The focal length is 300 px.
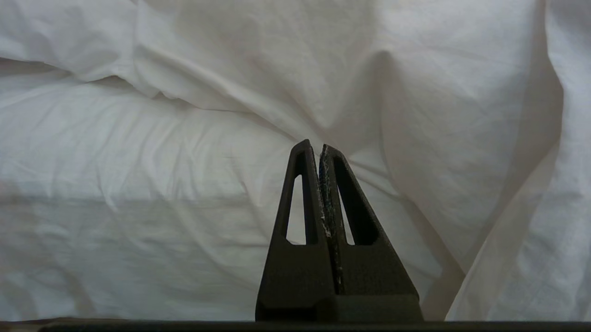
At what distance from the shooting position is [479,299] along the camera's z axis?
17.3cm

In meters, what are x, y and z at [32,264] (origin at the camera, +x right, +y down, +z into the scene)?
(-0.225, 0.082, 0.246)

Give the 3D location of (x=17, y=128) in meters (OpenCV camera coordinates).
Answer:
(-0.226, -0.032, 0.234)

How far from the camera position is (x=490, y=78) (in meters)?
0.154

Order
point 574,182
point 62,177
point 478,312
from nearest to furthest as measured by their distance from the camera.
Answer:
point 574,182, point 478,312, point 62,177

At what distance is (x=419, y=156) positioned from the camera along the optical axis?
0.602 feet

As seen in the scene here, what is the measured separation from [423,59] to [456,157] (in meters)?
0.061

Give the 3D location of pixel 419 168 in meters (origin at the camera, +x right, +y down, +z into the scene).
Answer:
(0.079, 0.001, 0.189)

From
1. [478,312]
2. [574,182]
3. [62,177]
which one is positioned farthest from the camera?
[62,177]

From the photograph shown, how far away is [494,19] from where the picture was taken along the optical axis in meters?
0.153

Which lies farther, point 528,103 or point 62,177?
point 62,177

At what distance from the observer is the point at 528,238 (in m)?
0.139

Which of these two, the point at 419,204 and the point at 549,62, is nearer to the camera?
the point at 549,62

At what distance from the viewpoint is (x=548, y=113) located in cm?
14.4

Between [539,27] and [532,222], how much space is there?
10.1 centimetres

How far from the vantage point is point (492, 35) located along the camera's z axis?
153 mm

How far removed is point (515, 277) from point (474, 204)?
5.0cm

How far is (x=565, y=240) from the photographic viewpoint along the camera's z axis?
0.131 metres

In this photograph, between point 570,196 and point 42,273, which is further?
point 42,273

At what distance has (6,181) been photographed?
233 millimetres

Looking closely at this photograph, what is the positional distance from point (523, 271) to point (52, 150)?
1.045 ft

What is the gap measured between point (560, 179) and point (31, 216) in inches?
14.10

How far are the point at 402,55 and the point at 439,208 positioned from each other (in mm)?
104
